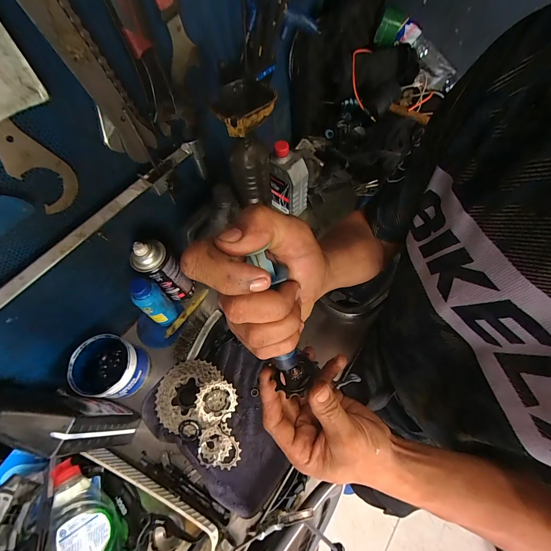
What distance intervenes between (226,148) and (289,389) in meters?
0.43

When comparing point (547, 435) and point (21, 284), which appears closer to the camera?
point (547, 435)

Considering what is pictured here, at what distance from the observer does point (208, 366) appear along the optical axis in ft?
1.77

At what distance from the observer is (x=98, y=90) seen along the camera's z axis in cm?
33.4

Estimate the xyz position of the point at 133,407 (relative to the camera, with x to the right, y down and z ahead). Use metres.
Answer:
(-0.267, 0.248, 0.522)

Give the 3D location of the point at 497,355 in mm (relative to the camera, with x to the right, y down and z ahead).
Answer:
(189, 68, 235)

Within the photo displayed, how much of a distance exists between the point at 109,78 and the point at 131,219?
0.22 m

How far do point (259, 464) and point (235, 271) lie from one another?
45.1 centimetres

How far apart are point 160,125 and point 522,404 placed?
52.3cm

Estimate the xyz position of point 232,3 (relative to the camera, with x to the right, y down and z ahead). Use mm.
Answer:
(-75, -471, 487)

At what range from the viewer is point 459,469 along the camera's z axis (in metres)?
0.27

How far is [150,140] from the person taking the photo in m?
0.42

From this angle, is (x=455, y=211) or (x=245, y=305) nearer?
(x=245, y=305)

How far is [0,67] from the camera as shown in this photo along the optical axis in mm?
268

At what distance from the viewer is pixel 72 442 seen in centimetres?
36.0

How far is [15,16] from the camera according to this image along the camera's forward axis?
25.6 cm

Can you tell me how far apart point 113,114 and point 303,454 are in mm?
448

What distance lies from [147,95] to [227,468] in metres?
0.58

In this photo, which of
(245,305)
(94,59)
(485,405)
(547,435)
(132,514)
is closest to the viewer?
(245,305)

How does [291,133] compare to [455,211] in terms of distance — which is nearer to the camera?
[455,211]

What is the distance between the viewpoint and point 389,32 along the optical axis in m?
0.72

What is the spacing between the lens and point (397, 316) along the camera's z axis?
1.152 ft

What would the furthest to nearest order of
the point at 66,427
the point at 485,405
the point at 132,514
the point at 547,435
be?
1. the point at 132,514
2. the point at 66,427
3. the point at 485,405
4. the point at 547,435
